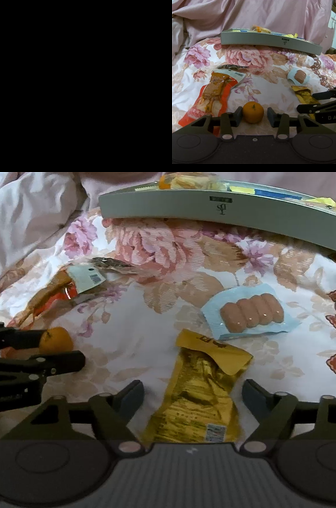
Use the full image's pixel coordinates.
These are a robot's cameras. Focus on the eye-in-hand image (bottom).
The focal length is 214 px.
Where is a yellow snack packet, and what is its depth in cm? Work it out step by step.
Pixel: (201, 393)
Opposite edges: (166, 386), (238, 412)
Size in pixels = √((238 − 166)² + (412 − 386)²) = 77 px
True size ≈ 5.6 cm
Depth = focal length × true size ÷ size in pixels = 214 × 5.6 ÷ 77 = 15.6 cm
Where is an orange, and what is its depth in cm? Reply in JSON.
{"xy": [56, 339], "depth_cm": 17.2}
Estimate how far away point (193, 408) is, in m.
0.141
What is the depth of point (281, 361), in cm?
17.1
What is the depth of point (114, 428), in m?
0.065
